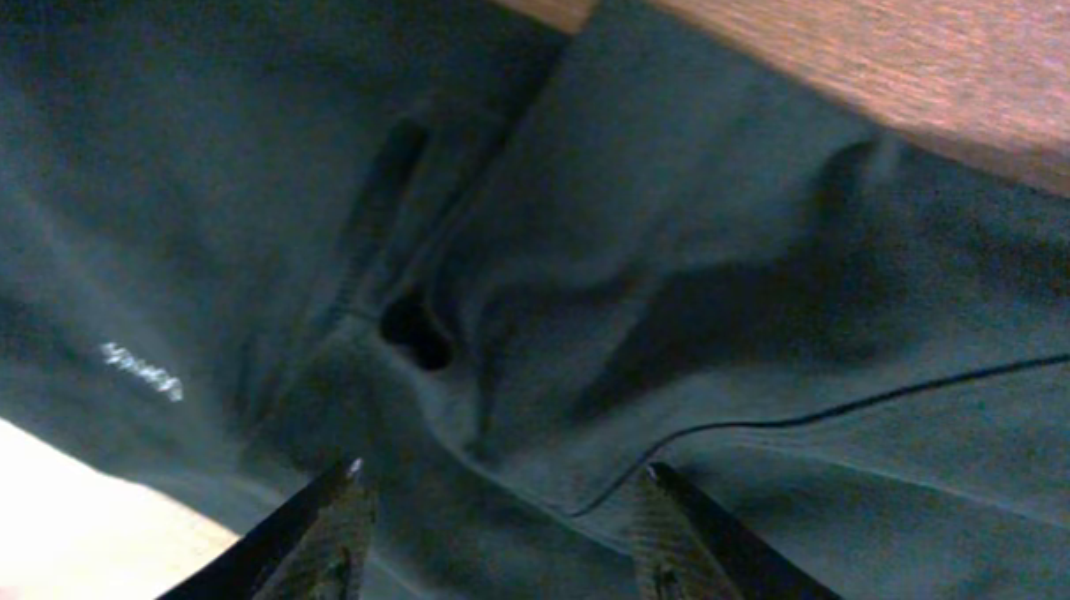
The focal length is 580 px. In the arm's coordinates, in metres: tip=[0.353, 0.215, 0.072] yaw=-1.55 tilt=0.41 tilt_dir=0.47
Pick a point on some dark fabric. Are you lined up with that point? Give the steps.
Dark fabric: pixel (507, 258)
Where the gripper would land: (549, 385)
Error right in the image ≈ -0.013 m
Error up in the image ≈ 0.037 m
Image right, in the arm's axes = (cos(yaw), sin(yaw)) = (cos(-1.55), sin(-1.55)) = (0.021, -1.000)
Image up, in the arm's axes = (-sin(yaw), cos(yaw)) = (1.000, 0.021)
Move = error right × image right + error up × image up = -0.013 × (0.021, -1.000) + 0.037 × (1.000, 0.021) = (0.037, 0.014) m
Goal = tip + move = (0.353, 0.215) + (0.037, 0.014) = (0.390, 0.229) m
Distance to move = √(0.037² + 0.014²) = 0.040 m
Lined up (within 0.02 m)? 0.040 ≥ 0.02, so no
